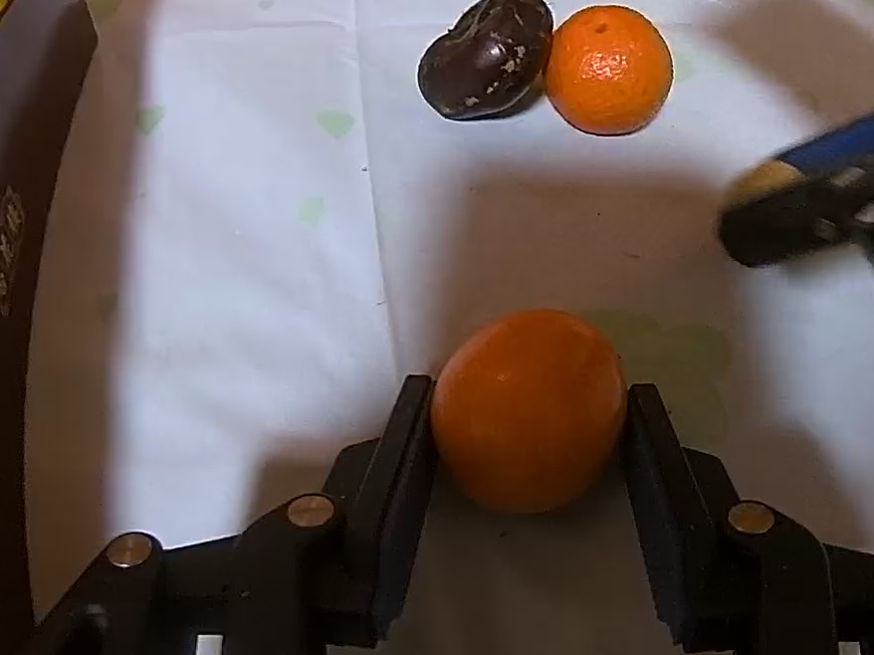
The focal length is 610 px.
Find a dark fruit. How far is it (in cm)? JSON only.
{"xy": [485, 66], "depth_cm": 16.5}
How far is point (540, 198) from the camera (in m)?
0.167
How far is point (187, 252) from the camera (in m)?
0.140
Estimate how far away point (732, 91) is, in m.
0.215
